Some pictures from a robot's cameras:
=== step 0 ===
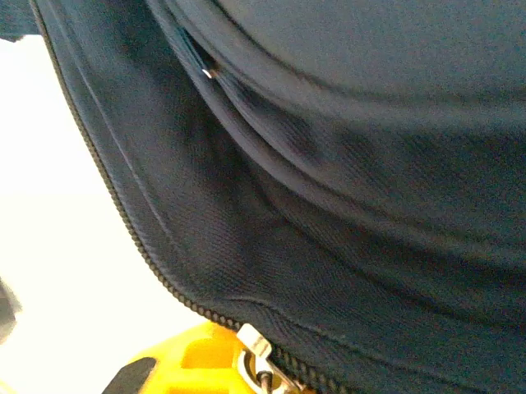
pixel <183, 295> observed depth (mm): 87
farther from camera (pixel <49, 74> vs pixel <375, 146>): pixel <49, 74>
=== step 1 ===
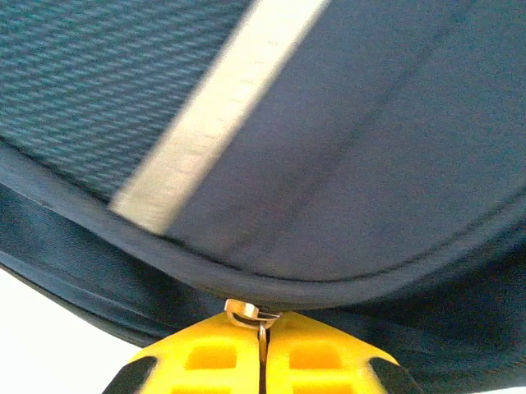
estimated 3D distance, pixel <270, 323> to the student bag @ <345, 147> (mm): 44
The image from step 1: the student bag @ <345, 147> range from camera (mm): 60
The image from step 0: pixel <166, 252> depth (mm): 94
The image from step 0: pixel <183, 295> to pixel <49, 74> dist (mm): 168
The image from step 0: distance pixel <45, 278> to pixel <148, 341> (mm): 97
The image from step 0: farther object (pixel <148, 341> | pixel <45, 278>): pixel <45, 278>
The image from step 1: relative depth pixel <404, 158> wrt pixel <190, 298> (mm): -50
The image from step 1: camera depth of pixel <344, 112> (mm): 58
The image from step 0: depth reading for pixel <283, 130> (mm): 115
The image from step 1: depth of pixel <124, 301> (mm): 108
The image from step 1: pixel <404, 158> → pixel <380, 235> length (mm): 16
